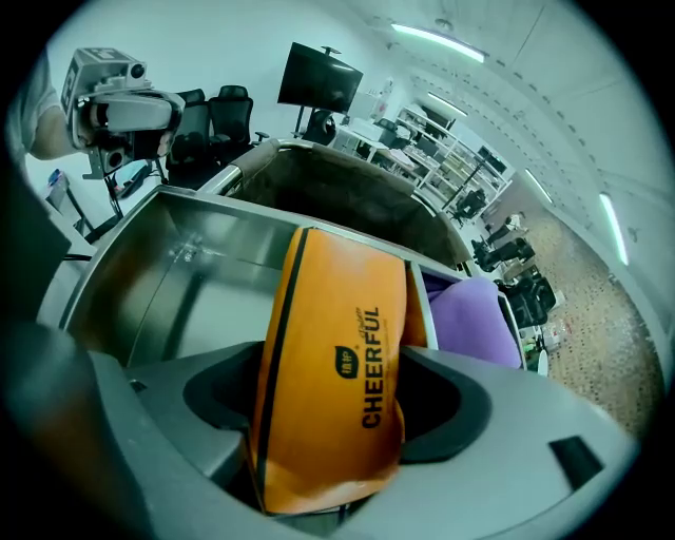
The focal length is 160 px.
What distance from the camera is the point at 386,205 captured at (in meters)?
0.408

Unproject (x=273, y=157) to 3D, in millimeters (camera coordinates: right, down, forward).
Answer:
(-115, -210, 256)

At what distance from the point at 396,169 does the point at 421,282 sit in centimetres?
477.9

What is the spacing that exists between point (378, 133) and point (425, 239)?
9.329ft

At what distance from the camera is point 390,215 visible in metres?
0.432

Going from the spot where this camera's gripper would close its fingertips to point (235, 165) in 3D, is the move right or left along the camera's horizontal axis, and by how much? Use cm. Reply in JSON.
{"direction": "left", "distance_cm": 12.2}

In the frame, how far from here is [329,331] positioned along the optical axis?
8.0cm

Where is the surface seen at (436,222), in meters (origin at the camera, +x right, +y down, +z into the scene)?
(0.251, -0.113, 0.344)

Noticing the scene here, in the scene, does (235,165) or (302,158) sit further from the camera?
(302,158)

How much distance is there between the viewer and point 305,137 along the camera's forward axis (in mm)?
1177

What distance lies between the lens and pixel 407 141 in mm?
2794

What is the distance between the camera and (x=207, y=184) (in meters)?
0.134

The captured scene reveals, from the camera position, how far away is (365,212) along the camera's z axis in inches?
17.15

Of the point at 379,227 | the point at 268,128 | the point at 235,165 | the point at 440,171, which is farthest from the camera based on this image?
the point at 440,171

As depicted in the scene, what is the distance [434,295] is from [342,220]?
14.31 inches

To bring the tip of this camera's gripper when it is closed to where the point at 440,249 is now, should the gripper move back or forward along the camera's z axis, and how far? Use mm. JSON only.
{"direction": "forward", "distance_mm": 202}

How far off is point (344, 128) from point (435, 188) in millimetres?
3236

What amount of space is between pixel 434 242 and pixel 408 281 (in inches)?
11.07

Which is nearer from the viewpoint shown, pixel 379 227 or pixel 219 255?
pixel 219 255

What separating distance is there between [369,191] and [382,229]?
0.129 meters

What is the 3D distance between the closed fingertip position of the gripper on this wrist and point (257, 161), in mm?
261

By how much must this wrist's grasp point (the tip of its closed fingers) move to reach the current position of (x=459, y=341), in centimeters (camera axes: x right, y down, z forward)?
(11.8, 1.2, 0.6)

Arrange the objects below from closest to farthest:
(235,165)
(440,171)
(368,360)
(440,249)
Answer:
(368,360) → (235,165) → (440,249) → (440,171)

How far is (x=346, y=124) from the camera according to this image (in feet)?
7.566

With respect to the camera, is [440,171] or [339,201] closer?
[339,201]

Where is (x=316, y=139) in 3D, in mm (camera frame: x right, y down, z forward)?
(-139, -1028, 1068)

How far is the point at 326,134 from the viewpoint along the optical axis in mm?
1011
